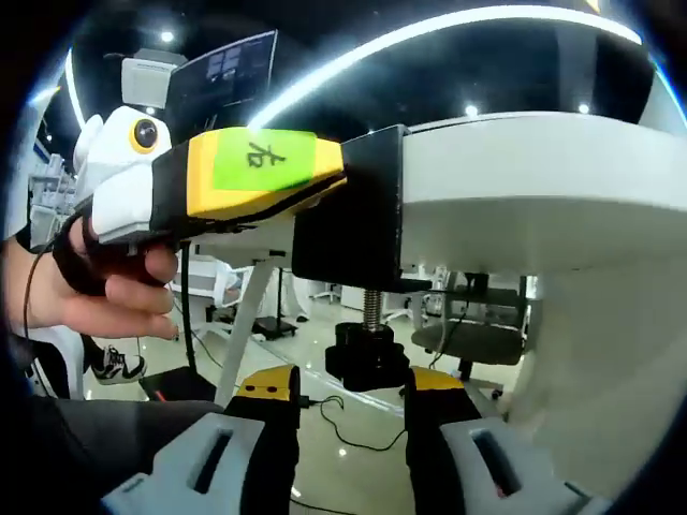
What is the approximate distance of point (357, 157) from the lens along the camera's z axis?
0.075 metres

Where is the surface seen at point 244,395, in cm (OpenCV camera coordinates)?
(-4.3, 5.3, 6.9)

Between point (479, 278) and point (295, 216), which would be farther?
point (479, 278)

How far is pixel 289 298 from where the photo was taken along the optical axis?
2223 millimetres

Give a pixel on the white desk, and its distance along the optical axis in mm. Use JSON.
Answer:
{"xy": [515, 182], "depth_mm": 43}

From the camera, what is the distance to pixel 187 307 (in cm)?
73.8

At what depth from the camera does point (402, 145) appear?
6.6 cm

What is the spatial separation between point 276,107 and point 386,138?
3.079m

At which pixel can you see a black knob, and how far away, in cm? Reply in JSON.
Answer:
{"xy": [369, 359], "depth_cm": 9.1}

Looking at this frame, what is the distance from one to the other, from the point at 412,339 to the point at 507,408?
0.695 meters

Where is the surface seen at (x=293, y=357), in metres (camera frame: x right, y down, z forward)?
(-0.430, 0.695, 1.442)

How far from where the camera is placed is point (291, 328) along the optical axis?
1.868 meters

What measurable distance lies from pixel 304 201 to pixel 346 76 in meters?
3.098

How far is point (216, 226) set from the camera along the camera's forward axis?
7.7 cm

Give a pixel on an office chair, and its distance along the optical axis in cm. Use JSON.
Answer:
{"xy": [472, 349], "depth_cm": 78.3}

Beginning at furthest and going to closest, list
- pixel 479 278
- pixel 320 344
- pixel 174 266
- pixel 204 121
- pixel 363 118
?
1. pixel 363 118
2. pixel 320 344
3. pixel 204 121
4. pixel 479 278
5. pixel 174 266

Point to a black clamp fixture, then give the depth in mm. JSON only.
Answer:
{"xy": [349, 215], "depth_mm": 78}

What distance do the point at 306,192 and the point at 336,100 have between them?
3411 mm

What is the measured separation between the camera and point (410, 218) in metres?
0.080

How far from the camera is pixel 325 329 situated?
2191mm

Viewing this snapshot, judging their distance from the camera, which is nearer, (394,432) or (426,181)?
(426,181)
